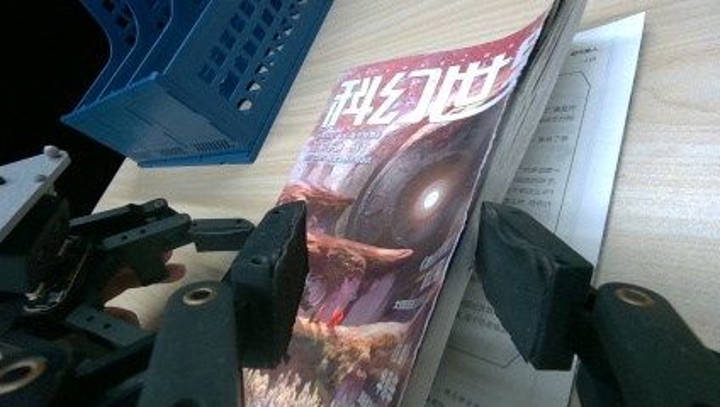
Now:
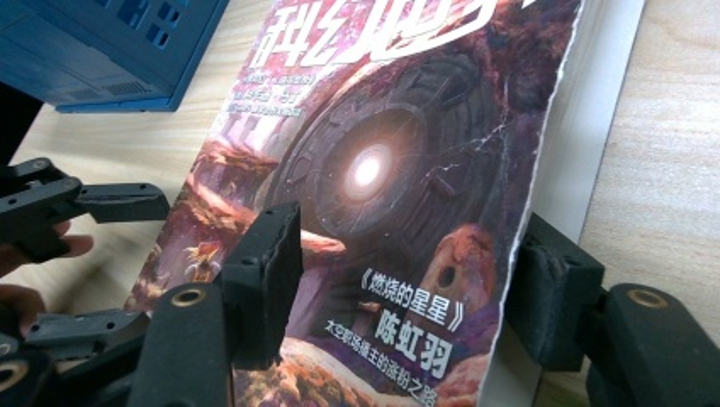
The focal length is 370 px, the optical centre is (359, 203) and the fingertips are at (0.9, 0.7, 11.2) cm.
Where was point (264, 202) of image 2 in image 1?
[344, 230]
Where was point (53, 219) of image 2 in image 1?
[165, 247]
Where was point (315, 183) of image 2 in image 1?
[390, 214]
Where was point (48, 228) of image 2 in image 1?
[159, 255]
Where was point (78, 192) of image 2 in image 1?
[190, 225]
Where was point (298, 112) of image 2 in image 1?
[368, 160]
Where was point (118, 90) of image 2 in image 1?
[204, 147]
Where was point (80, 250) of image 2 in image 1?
[176, 276]
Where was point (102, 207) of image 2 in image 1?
[207, 237]
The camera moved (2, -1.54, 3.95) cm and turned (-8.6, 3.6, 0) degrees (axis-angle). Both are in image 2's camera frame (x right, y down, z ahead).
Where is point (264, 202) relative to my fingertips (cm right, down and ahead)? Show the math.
In image 1: (344, 230)
Lens distortion: small
Corrected for the turn = (344, 230) rotated by (8.6, -3.6, 0) degrees = (321, 174)
Parallax in x = 321 − 264 = 57 px
Pixels from centre = 321 − 359 = -38 px
Depth = (focal length × move right − pixels from centre × move ahead) ÷ parallax = (370 × 2 − (-38) × 3.95) ÷ 57 = (740 − (-150.1)) ÷ 57 = 890.1 ÷ 57 = 15.6 cm
Right of the camera = (x − centre x) × depth ÷ focal length = (264 − 359) × 15.6 ÷ 370 = -4.0 cm
Down from the camera = (y − centre y) × depth ÷ focal length = (202 − 203) × 15.6 ÷ 370 = 0.0 cm
From the fingertips = (right, down, depth) − fingertips = (-4.0, 0.0, 15.6) − (0.9, 0.7, 11.2) = (-4.9, -0.7, 4.4) cm
Would closing now pinch that exact spot? no
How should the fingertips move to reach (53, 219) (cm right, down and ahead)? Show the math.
In image 1: (165, 247)
Lens distortion: small
Corrected for the turn = (165, 247) rotated by (8.6, -3.6, 0) degrees = (136, 192)
Parallax in x = 136 − 53 = 83 px
Pixels from centre = 136 − 359 = -223 px
Depth = (focal length × move right − pixels from centre × move ahead) ÷ parallax = (370 × 2 − (-223) × 3.95) ÷ 83 = (740 − (-880.85)) ÷ 83 = 1620.85 ÷ 83 = 19.5 cm
Right of the camera ≈ -16.3 cm
Down from the camera ≈ 0.9 cm
From the fingertips = (right, down, depth) − fingertips = (-16.3, 0.9, 19.5) − (0.9, 0.7, 11.2) = (-17.2, 0.2, 8.3) cm
Would closing now pinch that exact spot? no
